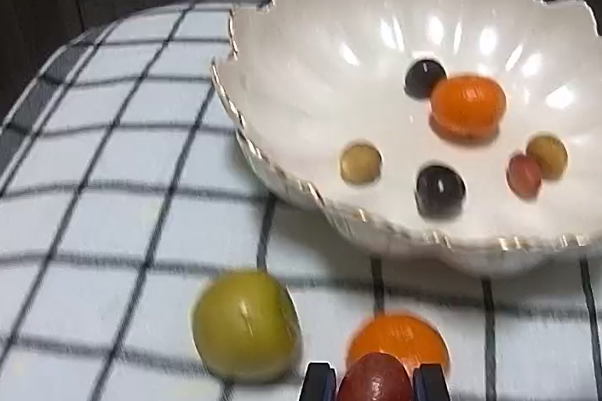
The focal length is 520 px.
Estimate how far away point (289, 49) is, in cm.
33.2
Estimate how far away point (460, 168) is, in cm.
31.6
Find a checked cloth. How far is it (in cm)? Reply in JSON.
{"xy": [40, 380], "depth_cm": 21.2}
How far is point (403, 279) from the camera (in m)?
0.271
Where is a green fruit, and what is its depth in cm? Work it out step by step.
Position in the image: (243, 323)
Opposite edges: (245, 271), (245, 380)
Apparent size = 380 - 271 = 109 px
Actual size ≈ 4.6 cm
Depth = focal length × actual size / apparent size = 520 × 4.6 / 109 = 21.9 cm
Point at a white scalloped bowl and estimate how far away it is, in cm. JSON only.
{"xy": [310, 77], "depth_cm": 34.2}
